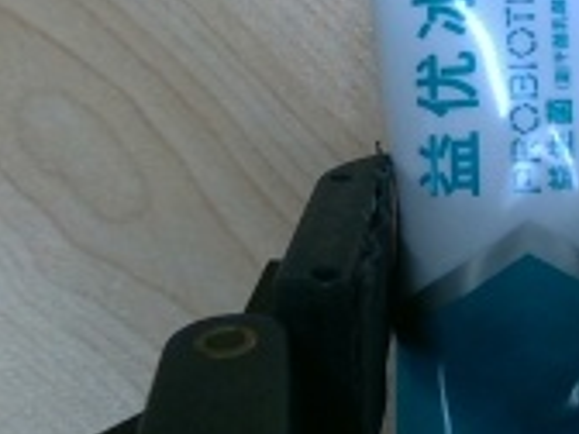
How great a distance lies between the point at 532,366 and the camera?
8.1 cm

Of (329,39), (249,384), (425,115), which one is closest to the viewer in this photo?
(249,384)

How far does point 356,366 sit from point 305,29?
5.9 centimetres

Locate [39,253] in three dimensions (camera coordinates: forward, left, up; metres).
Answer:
(0.125, 0.037, -0.005)

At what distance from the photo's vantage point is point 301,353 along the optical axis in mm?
72

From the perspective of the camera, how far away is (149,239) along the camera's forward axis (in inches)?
4.79

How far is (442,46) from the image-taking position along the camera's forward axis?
83mm

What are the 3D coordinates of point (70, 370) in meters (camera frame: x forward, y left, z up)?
(0.126, 0.032, -0.023)

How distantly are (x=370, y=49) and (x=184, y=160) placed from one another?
0.033 m

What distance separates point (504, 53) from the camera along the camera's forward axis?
0.082 meters

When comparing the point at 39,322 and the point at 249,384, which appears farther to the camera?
the point at 39,322

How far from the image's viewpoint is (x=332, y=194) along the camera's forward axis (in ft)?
0.278

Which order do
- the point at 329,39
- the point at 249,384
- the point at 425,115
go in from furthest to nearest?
the point at 329,39 > the point at 425,115 > the point at 249,384

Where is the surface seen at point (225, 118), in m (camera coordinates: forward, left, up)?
(0.117, 0.009, 0.015)

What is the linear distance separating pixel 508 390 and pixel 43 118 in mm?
81

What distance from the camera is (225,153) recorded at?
0.387ft

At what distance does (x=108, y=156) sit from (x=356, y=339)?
0.063 m

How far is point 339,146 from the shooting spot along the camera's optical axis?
0.114 m

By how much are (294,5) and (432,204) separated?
0.145 feet

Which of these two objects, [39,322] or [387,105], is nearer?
[387,105]

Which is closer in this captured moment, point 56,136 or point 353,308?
point 353,308

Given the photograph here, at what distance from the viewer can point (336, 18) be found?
113mm

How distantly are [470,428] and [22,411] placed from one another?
7.6 cm
